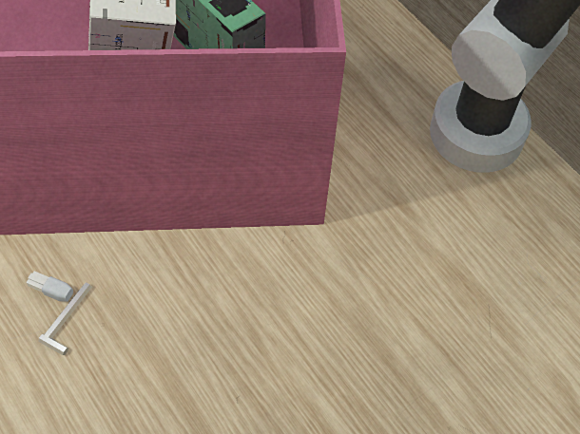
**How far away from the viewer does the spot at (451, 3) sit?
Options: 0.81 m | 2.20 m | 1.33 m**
2.20 m

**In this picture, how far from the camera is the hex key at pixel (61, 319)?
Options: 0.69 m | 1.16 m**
0.69 m

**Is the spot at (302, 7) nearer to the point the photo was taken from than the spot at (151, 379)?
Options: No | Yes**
No

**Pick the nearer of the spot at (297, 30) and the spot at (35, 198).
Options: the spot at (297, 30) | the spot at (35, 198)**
the spot at (35, 198)

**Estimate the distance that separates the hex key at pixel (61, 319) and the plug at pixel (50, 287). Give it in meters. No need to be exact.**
0.03 m

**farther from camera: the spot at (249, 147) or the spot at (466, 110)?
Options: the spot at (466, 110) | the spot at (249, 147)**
the spot at (466, 110)

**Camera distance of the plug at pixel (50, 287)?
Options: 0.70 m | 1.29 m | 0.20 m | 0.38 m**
0.70 m

